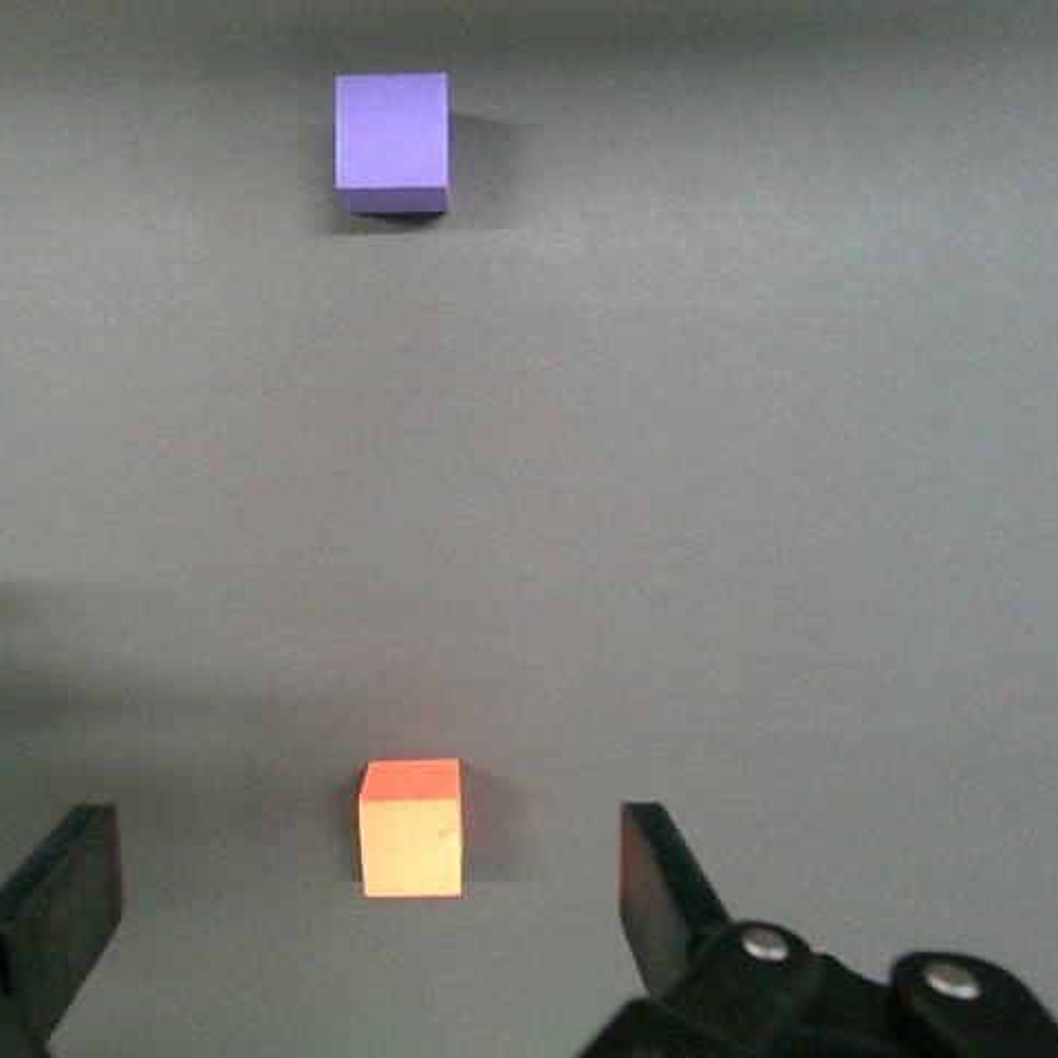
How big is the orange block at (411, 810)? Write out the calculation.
Physical span ≈ 8.2 cm
Edge pixels: (411, 761), (411, 895)
Apparent span = 895 - 761 = 134 px
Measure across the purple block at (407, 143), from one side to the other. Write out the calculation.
Physical span ≈ 6.1 cm
Edge pixels: (336, 143), (446, 143)
Apparent span = 446 - 336 = 110 px
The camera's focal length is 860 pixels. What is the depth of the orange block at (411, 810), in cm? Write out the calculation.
Distance from the camera = focal length · physical span / apparent span = 860 · 8.2 / 134 = 52.6 cm
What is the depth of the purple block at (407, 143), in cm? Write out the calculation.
Distance from the camera = focal length · physical span / apparent span = 860 · 6.1 / 110 = 47.7 cm
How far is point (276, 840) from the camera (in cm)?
58.5
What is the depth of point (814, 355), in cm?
52.0
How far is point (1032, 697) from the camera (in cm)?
53.7
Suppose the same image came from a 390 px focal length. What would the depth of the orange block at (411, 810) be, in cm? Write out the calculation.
Distance from the camera = focal length · physical span / apparent span = 390 · 8.2 / 134 = 23.9 cm
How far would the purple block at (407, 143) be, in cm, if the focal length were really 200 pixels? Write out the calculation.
Distance from the camera = focal length · physical span / apparent span = 200 · 6.1 / 110 = 11.1 cm
